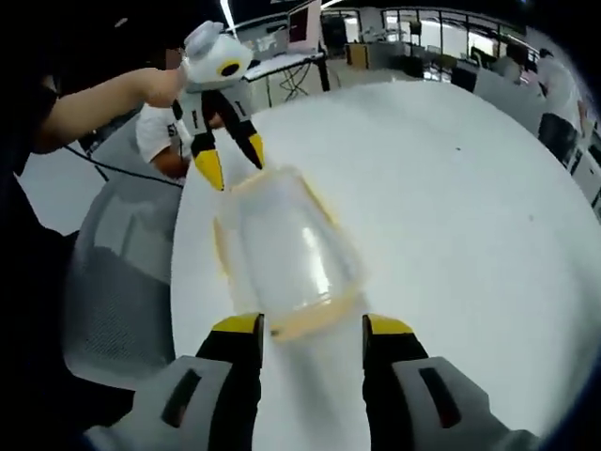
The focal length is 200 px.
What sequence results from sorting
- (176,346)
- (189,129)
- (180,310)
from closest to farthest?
1. (189,129)
2. (176,346)
3. (180,310)

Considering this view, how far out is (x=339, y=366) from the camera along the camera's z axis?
0.531 ft

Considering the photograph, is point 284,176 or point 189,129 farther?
point 284,176

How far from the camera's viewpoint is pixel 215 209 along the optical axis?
13.18 inches

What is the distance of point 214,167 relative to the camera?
0.197 m

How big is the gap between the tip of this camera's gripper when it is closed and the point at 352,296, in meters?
0.085

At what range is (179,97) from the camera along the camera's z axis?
0.157 m

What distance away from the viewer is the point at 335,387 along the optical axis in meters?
0.149

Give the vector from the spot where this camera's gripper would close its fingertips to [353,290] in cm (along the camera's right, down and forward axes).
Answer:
(3.9, 1.1, 7.8)

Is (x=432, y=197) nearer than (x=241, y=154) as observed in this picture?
Yes

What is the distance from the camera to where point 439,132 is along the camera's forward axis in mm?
348

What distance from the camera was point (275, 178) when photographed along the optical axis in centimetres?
34.2

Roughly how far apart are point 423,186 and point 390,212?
0.271ft

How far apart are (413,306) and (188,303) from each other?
0.958 feet

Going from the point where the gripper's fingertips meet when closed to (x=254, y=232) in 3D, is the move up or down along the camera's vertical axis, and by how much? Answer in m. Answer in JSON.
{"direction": "up", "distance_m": 0.051}

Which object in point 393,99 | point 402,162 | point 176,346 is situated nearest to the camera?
point 176,346

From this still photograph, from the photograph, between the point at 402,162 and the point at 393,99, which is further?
the point at 393,99

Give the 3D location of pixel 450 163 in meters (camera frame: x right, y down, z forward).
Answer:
(0.264, -0.121, 0.284)

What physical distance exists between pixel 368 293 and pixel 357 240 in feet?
0.227

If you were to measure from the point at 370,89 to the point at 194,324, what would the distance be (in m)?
0.819

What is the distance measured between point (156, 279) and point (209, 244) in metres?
0.133

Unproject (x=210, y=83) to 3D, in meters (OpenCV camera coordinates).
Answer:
(-0.110, -0.167, 0.161)

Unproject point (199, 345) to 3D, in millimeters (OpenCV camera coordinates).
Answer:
(-140, 150, 198)

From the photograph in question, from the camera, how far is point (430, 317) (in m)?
0.167

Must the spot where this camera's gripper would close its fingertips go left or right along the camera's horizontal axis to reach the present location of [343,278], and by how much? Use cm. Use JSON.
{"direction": "right", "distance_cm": 2.9}

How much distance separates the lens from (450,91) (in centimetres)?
52.9

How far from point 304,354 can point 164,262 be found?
31.0 cm
